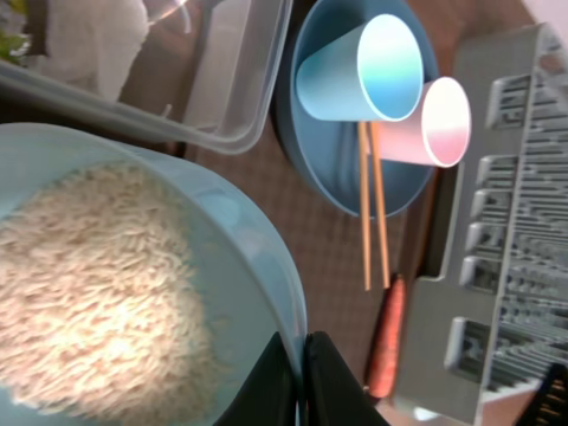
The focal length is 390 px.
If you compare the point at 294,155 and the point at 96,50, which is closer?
the point at 96,50

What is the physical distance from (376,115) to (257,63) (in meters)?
0.11

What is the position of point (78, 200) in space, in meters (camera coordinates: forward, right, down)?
(0.127, -0.067, -0.004)

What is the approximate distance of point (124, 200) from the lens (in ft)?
0.42

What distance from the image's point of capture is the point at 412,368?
0.46m

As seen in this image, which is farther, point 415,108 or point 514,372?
point 514,372

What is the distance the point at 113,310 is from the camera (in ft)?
0.45

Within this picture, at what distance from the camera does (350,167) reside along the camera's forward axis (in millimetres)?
382

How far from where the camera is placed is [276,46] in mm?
211

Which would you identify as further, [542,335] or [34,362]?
[542,335]

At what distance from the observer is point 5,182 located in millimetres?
116

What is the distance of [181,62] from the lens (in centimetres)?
27.6

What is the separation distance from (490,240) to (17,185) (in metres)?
0.44

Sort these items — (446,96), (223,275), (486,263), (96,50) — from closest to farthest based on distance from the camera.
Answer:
(223,275), (96,50), (446,96), (486,263)

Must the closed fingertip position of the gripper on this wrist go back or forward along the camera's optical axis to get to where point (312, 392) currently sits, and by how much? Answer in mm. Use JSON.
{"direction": "back", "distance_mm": 31}

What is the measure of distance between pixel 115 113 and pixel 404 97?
0.22 metres

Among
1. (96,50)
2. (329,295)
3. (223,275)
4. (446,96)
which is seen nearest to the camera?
(223,275)

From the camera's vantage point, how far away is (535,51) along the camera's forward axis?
1.375 ft

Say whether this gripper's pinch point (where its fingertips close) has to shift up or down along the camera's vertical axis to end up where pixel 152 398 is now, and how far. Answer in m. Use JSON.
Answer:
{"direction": "down", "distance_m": 0.032}

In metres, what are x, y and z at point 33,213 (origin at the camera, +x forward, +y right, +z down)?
(0.126, -0.081, 0.000)

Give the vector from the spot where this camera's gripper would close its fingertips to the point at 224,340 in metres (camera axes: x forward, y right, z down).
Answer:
(0.038, -0.023, 0.010)

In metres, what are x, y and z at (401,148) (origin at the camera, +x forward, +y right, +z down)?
(0.344, 0.107, -0.058)

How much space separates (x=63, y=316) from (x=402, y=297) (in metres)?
0.37

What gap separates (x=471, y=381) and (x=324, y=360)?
0.41 metres

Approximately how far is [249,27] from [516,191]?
0.34 m

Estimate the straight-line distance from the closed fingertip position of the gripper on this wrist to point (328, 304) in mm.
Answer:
298

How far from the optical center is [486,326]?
407 mm
